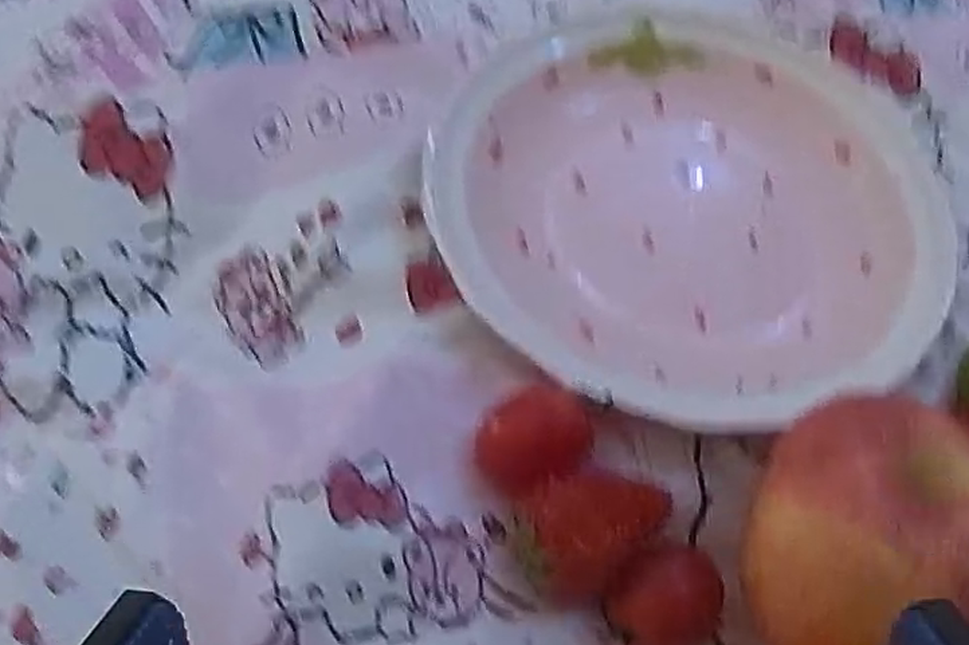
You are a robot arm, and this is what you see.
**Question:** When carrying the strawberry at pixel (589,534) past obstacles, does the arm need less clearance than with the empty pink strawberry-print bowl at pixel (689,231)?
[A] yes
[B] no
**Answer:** A

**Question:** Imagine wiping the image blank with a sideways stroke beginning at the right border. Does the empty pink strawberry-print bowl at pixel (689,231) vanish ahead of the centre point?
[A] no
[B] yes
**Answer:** B

